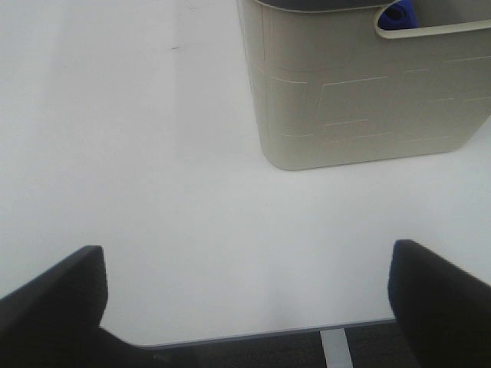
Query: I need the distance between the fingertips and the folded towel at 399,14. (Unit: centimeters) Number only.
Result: 36.9
